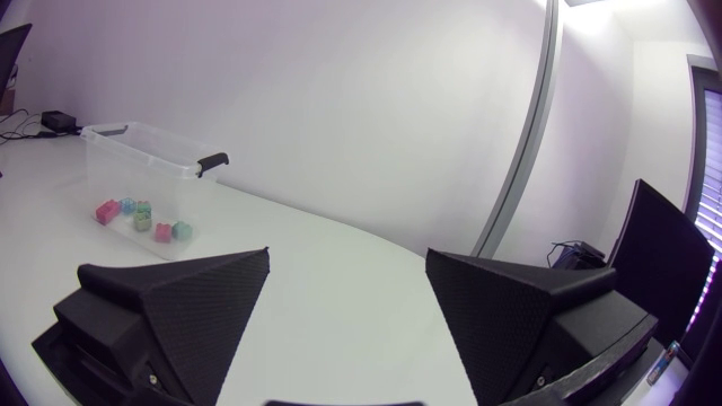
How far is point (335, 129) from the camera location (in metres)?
0.775

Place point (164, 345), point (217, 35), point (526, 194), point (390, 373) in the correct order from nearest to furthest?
1. point (164, 345)
2. point (390, 373)
3. point (217, 35)
4. point (526, 194)

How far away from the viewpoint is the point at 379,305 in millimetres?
471

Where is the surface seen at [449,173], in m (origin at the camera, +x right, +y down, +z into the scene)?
(0.346, -0.059, 0.855)

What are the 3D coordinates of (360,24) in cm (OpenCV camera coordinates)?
(3.0, -51.9, 68.4)

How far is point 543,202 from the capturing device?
3.036 ft

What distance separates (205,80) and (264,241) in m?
0.560

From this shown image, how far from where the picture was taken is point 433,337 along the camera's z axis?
407 mm

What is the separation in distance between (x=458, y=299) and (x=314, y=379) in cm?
28.5

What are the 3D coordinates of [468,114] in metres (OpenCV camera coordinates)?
(0.411, -0.263, 0.801)

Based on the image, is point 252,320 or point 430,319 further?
point 430,319

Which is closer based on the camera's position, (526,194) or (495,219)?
(495,219)

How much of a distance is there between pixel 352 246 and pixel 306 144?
1.110 feet

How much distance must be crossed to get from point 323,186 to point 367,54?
444mm

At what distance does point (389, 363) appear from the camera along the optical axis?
1.058 ft

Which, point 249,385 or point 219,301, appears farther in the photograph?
point 249,385

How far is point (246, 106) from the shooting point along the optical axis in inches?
28.48

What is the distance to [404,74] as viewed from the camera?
745mm

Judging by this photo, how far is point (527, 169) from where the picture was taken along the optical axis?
1.982 feet

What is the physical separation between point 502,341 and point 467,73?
2.991 feet

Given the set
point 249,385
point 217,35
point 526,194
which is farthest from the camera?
point 526,194

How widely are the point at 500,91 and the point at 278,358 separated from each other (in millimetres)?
1013

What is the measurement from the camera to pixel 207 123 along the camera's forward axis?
0.721m
